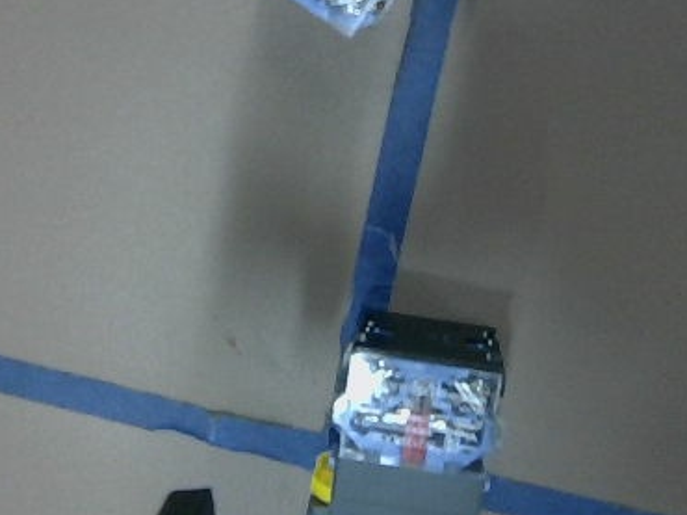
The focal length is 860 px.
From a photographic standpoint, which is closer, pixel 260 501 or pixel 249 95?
pixel 249 95

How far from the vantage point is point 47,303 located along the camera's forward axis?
22.2 centimetres

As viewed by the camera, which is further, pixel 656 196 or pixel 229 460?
pixel 229 460

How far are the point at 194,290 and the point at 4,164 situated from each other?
0.06 metres

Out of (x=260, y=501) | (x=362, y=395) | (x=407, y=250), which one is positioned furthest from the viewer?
(x=260, y=501)

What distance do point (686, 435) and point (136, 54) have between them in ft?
0.53

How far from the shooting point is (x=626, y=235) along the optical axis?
0.653 ft

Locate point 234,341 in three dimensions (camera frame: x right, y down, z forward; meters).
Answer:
(-0.027, 0.021, 0.218)

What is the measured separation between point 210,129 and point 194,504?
9.4 cm

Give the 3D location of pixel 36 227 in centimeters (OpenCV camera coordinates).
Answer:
(-7.5, -0.8, 21.7)

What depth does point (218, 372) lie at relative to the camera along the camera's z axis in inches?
8.70

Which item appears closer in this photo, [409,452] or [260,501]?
[409,452]

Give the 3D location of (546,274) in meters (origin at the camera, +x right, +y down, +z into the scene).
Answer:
(0.049, 0.004, 0.204)

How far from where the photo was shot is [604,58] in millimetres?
189

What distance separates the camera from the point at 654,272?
0.20 meters

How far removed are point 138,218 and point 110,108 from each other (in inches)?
1.07

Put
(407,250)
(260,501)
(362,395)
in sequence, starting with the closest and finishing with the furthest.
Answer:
(362,395), (407,250), (260,501)

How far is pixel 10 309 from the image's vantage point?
224mm

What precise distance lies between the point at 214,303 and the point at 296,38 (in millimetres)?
68

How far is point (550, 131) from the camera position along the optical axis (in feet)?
0.64

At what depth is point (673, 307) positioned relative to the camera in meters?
0.20

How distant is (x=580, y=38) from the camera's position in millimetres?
189

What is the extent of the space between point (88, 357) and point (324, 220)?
7.0 centimetres
